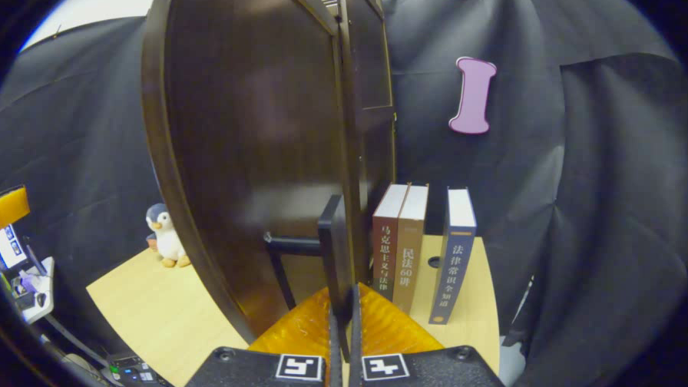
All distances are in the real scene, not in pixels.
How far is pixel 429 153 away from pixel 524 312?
0.922m

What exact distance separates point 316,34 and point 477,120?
2.346 feet

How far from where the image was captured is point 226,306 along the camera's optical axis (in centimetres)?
11.6

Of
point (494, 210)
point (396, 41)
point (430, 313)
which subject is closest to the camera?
point (430, 313)

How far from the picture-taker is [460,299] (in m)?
0.473

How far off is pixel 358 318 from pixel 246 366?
60mm

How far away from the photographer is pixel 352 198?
35.2cm

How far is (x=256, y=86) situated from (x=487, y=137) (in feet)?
2.739

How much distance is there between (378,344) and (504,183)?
0.907 m

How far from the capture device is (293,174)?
0.194m

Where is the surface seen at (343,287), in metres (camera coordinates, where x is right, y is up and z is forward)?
(0.000, -0.055, 0.118)

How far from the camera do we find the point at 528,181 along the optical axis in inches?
28.34

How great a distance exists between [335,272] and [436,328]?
1.474 ft

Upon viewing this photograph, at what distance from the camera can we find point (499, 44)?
57.6 centimetres

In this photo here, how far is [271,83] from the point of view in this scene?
5.92 inches

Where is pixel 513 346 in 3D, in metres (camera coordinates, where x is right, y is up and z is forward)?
(0.829, -0.856, 0.745)

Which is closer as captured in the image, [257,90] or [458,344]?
[257,90]

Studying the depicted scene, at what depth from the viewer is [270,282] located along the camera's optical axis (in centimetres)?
15.4

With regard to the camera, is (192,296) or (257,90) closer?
(257,90)

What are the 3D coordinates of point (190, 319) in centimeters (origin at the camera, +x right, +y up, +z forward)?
(-38.1, -35.7, 44.2)

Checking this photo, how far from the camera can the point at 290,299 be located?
0.557 feet

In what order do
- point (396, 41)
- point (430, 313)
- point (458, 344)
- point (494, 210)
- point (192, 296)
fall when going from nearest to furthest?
1. point (458, 344)
2. point (430, 313)
3. point (192, 296)
4. point (396, 41)
5. point (494, 210)

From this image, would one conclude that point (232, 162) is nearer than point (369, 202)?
Yes
